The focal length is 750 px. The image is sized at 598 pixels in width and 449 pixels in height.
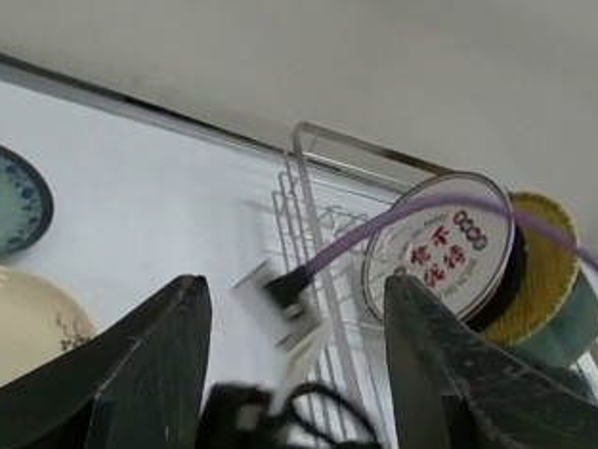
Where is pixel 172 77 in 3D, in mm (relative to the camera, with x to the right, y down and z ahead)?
(-144, -169, 860)

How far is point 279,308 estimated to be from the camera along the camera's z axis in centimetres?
34.2

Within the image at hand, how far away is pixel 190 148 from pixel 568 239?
418mm

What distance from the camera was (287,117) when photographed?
0.923 m

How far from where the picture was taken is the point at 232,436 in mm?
317

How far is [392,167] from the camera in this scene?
3.294 feet

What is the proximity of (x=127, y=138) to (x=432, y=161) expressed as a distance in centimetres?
41.8

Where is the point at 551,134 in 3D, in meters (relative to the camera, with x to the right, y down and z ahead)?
(0.346, -0.123, 1.011)

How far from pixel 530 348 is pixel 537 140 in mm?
390

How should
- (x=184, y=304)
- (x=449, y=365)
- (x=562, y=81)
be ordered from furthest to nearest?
(x=562, y=81), (x=184, y=304), (x=449, y=365)

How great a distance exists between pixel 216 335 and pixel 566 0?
22.60 inches

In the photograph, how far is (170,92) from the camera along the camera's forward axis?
87.4 centimetres

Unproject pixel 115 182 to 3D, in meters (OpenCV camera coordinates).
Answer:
(-0.181, -0.042, 0.746)

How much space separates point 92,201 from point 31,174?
0.200 feet

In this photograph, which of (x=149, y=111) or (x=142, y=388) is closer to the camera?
(x=142, y=388)

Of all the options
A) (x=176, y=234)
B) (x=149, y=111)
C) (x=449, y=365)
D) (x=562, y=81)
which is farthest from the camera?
(x=562, y=81)

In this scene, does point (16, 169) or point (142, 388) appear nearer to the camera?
point (142, 388)

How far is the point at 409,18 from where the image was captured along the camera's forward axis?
85.5 centimetres

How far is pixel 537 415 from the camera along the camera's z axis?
0.077m

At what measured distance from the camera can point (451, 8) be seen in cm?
85.6

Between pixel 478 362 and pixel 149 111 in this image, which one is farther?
pixel 149 111

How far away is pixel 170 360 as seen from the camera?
0.114 m

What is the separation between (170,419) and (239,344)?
0.558 metres
